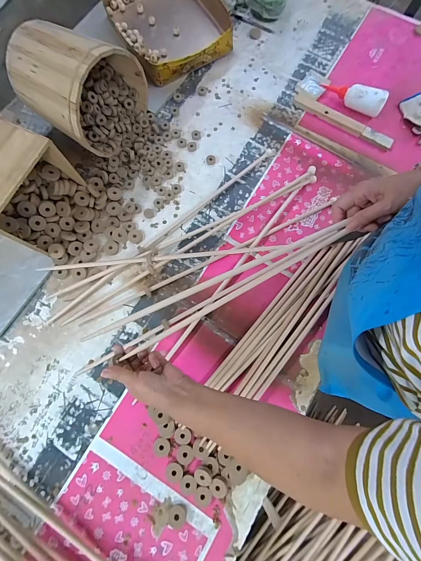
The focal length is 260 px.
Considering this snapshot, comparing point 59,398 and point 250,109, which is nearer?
point 59,398

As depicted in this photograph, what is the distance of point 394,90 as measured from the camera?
2.272 feet

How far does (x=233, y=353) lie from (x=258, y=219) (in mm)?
329

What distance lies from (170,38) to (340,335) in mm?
921

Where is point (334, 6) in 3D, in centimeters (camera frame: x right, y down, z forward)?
(38.0, -84.4, 74.0)

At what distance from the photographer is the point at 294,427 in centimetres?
32.5

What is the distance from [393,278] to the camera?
0.258 m

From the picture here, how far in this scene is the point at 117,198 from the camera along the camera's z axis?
0.658 m

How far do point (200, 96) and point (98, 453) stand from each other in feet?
2.991

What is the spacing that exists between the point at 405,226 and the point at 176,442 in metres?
0.560

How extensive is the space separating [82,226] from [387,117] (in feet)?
2.847

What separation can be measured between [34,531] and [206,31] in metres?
1.276

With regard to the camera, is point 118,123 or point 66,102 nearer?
point 66,102

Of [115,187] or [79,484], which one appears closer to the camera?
[79,484]

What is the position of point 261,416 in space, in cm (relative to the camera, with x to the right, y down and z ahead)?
(6.5, 17.1, 34.8)

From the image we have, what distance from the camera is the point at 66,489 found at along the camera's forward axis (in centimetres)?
55.5

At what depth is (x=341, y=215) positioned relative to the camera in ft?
1.376

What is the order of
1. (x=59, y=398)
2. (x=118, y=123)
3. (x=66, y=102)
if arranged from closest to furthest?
(x=66, y=102)
(x=59, y=398)
(x=118, y=123)

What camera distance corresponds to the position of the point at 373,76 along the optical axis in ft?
2.322

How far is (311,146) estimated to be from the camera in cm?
68.3

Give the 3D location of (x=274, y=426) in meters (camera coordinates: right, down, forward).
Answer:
(0.077, 0.174, 0.332)

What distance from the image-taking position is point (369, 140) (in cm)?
67.3

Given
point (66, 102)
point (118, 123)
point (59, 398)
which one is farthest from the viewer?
point (118, 123)
